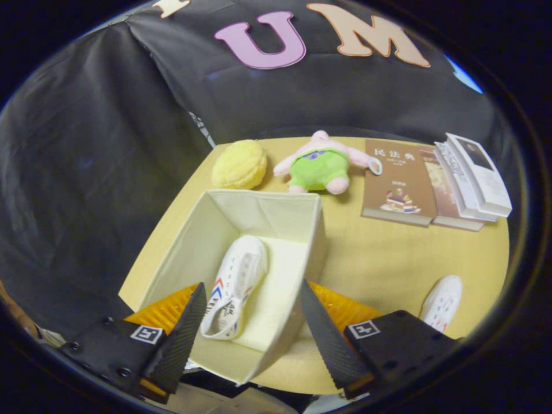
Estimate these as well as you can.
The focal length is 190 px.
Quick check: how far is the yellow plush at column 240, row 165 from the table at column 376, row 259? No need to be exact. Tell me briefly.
0.41 m or so.
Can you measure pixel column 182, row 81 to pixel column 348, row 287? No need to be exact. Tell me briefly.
1.03 m or so.
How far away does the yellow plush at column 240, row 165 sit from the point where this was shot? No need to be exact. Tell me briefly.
Roughly 0.49 m.
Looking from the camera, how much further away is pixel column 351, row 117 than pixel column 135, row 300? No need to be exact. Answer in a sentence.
Depth difference is 0.25 m.
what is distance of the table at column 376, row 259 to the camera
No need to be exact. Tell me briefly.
Roughly 0.31 m.
